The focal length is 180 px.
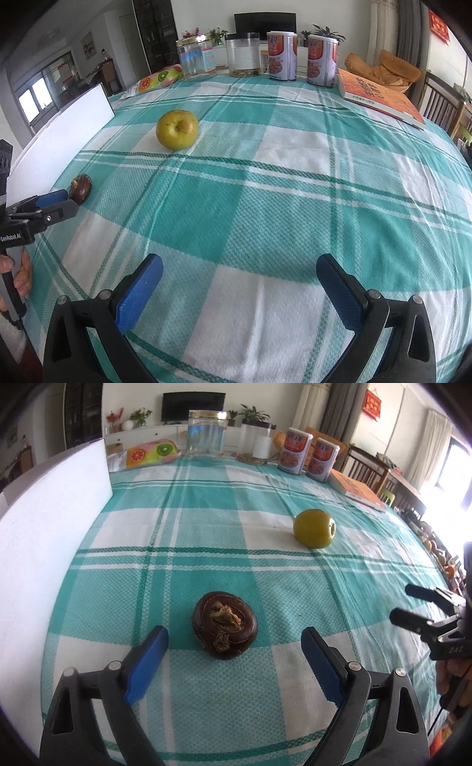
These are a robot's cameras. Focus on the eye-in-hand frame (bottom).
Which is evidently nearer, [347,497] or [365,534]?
[365,534]

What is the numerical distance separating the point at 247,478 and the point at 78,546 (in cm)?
30.1

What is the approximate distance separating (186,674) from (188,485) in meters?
0.265

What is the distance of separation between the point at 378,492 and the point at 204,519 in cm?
211.3

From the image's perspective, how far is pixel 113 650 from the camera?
0.336 ft

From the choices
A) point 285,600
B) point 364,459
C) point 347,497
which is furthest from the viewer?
point 364,459

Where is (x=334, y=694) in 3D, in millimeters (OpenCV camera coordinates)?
(47, 55, 63)

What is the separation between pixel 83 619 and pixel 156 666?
0.084 metres

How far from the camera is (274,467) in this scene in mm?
395

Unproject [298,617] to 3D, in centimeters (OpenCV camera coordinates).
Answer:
(5.4, 3.4, 14.4)

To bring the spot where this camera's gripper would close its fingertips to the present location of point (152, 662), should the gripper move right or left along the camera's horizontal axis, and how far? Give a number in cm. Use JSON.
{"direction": "left", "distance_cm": 4.4}

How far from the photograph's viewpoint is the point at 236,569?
0.166 metres

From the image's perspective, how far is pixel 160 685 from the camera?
0.097 metres

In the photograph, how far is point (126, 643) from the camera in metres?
0.108

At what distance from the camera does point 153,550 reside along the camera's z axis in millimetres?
165

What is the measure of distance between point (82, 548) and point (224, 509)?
0.183 meters

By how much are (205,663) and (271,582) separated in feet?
0.297

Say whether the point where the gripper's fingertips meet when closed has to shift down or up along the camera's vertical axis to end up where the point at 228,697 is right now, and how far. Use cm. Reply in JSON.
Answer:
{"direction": "down", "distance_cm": 4.3}

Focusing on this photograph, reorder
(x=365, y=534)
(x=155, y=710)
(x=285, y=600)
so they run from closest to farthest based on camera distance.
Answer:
1. (x=155, y=710)
2. (x=285, y=600)
3. (x=365, y=534)

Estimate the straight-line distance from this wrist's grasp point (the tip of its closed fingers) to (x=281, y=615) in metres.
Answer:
0.041

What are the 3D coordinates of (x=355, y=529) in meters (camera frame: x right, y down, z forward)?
(0.219, -0.087, 0.268)

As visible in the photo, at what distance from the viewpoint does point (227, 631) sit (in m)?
0.105

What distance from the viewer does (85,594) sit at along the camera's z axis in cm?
12.3

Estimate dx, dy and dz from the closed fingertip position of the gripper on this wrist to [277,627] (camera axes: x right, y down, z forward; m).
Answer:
(0.034, 0.004, 0.006)

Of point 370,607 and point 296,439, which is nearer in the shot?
point 370,607

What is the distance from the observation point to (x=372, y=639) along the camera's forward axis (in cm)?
13.8

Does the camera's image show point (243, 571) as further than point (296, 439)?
No
